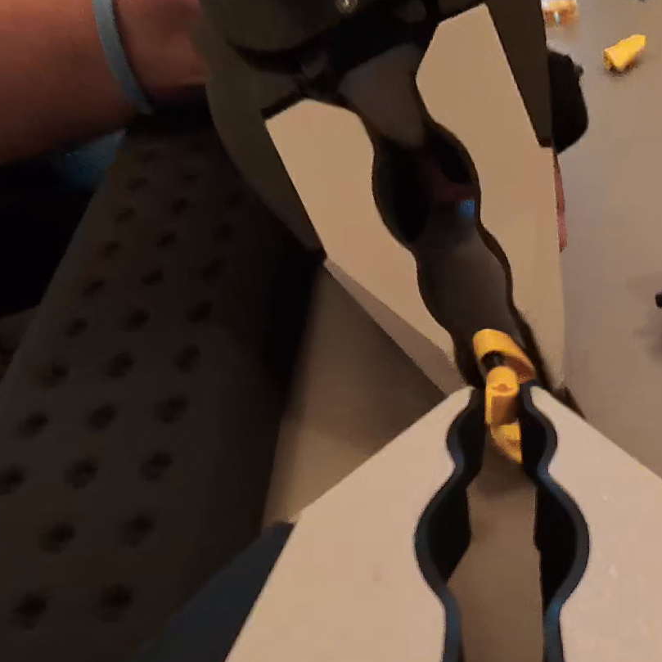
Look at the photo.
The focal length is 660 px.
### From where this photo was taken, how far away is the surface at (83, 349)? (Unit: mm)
262 mm

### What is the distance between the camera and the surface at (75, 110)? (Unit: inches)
15.5 in

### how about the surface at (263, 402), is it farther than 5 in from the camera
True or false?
True

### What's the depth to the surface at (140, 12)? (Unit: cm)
35.6 cm

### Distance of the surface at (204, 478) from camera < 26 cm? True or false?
True

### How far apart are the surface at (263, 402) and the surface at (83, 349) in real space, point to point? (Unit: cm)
6.9 cm

